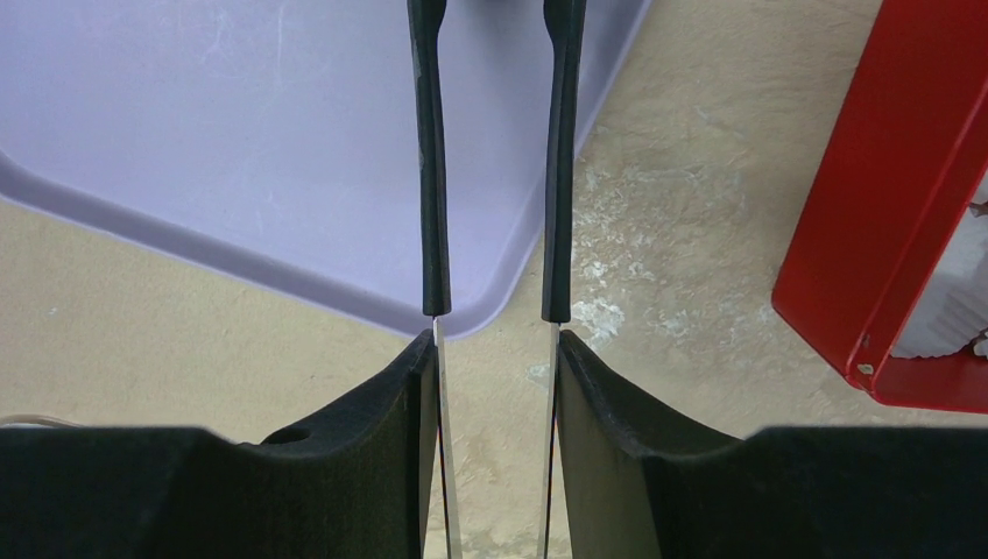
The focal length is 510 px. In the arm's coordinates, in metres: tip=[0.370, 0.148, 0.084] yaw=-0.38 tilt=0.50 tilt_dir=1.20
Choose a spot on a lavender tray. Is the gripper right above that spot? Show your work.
Lavender tray: at (207, 117)
Spot straight below the gripper: (500, 261)
Gap right in the picture ≈ -0.108 m
Gap up in the picture ≈ 0.058 m
Picture right, in the arm's axes = (cos(yaw), sin(yaw)) = (cos(-0.38), sin(-0.38)) = (0.929, -0.371)
Picture up, in the arm's axes = (-sin(yaw), cos(yaw)) = (0.371, 0.929)
Move = gap right × picture right + gap up × picture up = -0.108 × (0.929, -0.371) + 0.058 × (0.371, 0.929) = (-0.079, 0.094) m
New position = tip + move = (0.370, 0.148) + (-0.079, 0.094) = (0.291, 0.242) m
Length of the move = √((-0.079)² + 0.094²) = 0.123 m
Lined up (within 0.02 m)? 0.123 ≥ 0.02, so no
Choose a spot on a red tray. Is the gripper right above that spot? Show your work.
Red tray: at (903, 165)
Spot straight below the gripper: (500, 261)
Gap right in the picture ≈ 0.129 m
Gap up in the picture ≈ 0.045 m
Picture right, in the arm's axes = (cos(yaw), sin(yaw)) = (cos(-0.38), sin(-0.38)) = (0.929, -0.371)
Picture up, in the arm's axes = (-sin(yaw), cos(yaw)) = (0.371, 0.929)
Move = gap right × picture right + gap up × picture up = 0.129 × (0.929, -0.371) + 0.045 × (0.371, 0.929) = (0.137, -0.006) m
New position = tip + move = (0.370, 0.148) + (0.137, -0.006) = (0.507, 0.142) m
Length of the move = √(0.137² + (-0.006)²) = 0.137 m
Lined up (within 0.02 m)? 0.137 ≥ 0.02, so no
